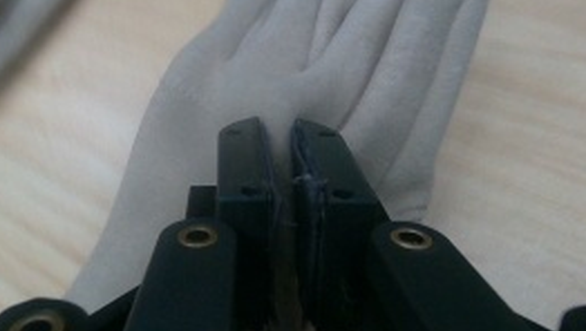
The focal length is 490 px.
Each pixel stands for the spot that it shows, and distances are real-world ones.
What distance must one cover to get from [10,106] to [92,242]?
64mm

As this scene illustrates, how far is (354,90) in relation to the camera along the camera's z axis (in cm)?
13.8

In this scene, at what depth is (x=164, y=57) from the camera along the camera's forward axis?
0.539 ft

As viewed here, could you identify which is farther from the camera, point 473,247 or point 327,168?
point 473,247

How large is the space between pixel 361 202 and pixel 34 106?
12.4 centimetres

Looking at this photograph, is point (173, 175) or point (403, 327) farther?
point (173, 175)

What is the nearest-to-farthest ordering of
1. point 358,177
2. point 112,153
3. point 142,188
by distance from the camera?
point 358,177 → point 142,188 → point 112,153

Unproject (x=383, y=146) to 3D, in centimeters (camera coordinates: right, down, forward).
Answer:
(2.3, -0.5, 12.9)

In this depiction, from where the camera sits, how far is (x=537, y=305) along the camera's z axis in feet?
0.434

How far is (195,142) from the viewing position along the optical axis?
132 mm

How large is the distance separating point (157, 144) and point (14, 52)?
68mm

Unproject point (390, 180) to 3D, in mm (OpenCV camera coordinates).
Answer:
(24, 3, 127)

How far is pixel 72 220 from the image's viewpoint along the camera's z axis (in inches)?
5.21

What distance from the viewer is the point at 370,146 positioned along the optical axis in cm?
12.7

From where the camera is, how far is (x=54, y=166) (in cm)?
14.0

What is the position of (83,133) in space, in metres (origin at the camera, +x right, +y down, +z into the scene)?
(-0.066, -0.010, 0.147)

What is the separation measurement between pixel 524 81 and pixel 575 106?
0.65 inches

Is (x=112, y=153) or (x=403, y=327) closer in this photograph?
(x=403, y=327)

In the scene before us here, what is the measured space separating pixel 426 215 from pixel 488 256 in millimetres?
21

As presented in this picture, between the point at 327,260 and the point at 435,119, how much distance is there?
0.071m

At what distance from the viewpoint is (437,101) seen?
135mm

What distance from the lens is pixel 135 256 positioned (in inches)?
4.29

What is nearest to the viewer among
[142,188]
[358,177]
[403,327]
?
[403,327]
